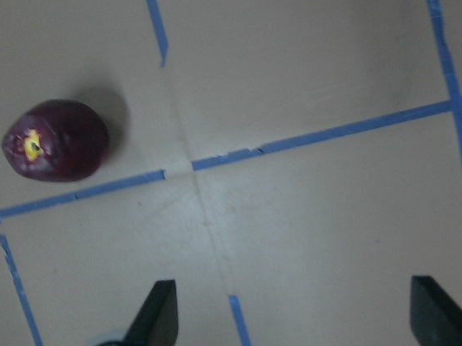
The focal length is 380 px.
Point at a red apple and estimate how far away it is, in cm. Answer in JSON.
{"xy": [58, 141], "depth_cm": 31.9}
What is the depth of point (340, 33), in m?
0.339
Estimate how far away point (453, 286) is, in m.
0.358
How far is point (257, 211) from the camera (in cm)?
37.4
